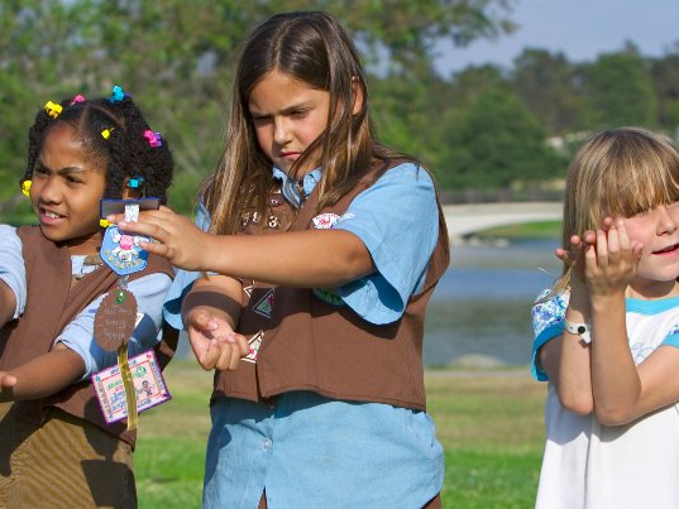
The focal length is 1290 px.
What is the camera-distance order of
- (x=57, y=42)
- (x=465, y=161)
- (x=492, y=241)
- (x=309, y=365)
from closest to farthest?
(x=309, y=365), (x=57, y=42), (x=492, y=241), (x=465, y=161)

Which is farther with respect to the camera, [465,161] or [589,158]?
[465,161]

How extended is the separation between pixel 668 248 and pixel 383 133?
715 inches

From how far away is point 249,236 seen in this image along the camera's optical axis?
2.42 metres

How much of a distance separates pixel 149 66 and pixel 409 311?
16799mm

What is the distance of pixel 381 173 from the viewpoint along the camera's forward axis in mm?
2778

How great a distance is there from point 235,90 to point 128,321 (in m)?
0.57

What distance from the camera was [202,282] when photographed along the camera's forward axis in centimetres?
283

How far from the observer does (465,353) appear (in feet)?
71.7

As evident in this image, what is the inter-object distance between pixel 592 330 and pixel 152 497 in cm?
414

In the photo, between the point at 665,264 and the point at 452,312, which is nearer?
the point at 665,264

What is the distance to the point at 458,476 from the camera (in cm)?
707

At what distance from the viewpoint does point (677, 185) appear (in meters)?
2.89

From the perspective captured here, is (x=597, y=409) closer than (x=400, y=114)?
Yes

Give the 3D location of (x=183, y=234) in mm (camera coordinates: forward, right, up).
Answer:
(2212, -268, 35)

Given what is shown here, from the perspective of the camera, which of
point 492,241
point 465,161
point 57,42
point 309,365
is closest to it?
point 309,365

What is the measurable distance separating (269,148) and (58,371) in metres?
0.73

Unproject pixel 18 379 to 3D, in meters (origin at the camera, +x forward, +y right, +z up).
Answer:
(2.83, -0.71, -0.28)

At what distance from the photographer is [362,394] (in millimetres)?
2693

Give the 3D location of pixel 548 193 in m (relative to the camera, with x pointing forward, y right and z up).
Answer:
(55.86, 9.01, 2.62)

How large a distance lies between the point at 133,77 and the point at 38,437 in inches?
637

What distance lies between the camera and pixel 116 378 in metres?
2.94

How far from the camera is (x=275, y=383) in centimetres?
267
